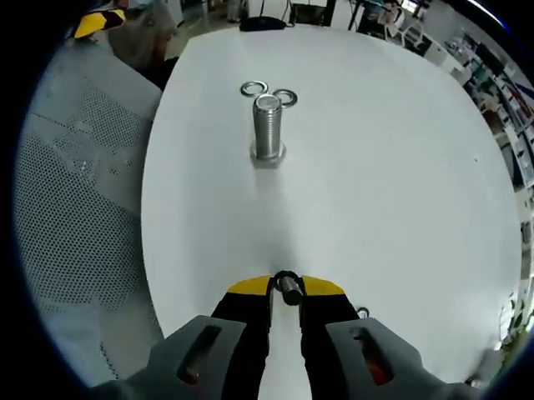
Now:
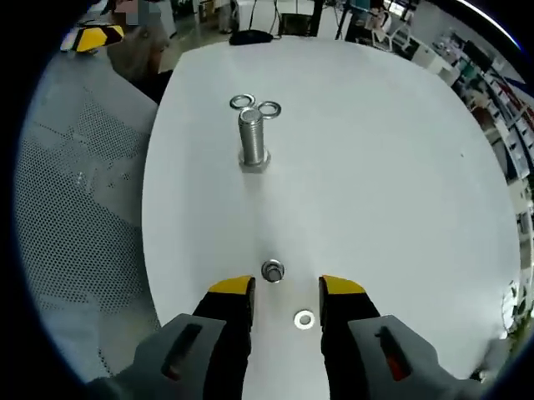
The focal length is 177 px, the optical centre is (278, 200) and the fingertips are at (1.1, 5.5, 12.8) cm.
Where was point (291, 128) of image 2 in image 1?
[308, 120]
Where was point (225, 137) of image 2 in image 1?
[235, 127]
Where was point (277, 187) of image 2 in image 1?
[293, 184]
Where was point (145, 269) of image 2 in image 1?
[143, 263]
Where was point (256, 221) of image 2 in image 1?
[269, 221]
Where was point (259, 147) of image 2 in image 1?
[275, 140]
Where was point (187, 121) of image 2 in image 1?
[194, 107]
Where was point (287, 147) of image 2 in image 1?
[304, 140]
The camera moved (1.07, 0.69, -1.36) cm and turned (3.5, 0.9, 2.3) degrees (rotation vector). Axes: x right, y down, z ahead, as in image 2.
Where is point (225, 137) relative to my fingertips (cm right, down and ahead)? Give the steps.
Same point in image 1: (235, 127)
Lens distortion: small
With the camera's turn undone = (235, 127) rotated by (-3.5, -0.9, -2.3) degrees = (230, 141)
Disparity in x = 230 − 225 = 5 px, too small to triangulate
Depth by eye ≈ 20.0 cm
Right of the camera ≈ -6.5 cm
Down from the camera ≈ -7.6 cm
From the fingertips = (right, down, depth) − fingertips = (-6.5, -7.6, 20.0) − (1.1, 5.5, 12.8) = (-7.6, -13.1, 7.2) cm
If I closed now, would that point be between the fingertips? no
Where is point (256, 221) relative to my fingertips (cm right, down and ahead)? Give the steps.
Same point in image 1: (269, 221)
Lens distortion: small
With the camera's turn undone = (269, 221) rotated by (-3.5, -0.9, -2.3) degrees = (267, 232)
Disparity in x = 267 − 256 = 11 px
Pixels from centre = 267 − 278 = -11 px
Depth = (focal length × move right − pixels from centre × move ahead) ÷ disparity = (177 × 1.07 − (-11) × (-1.36)) ÷ 11 = (189.39 − 14.96) ÷ 11 = 174.43 ÷ 11 = 15.9 cm
Right of the camera = (x − centre x) × depth ÷ focal length = (256 − 278) × 15.9 ÷ 177 = -2.0 cm
Down from the camera = (y − centre y) × depth ÷ focal length = (221 − 200) × 15.9 ÷ 177 = 1.9 cm
From the fingertips = (right, down, depth) − fingertips = (-2.0, 1.9, 15.9) − (1.1, 5.5, 12.8) = (-3.1, -3.6, 3.1) cm
If I closed now, would that point be between the fingertips? no
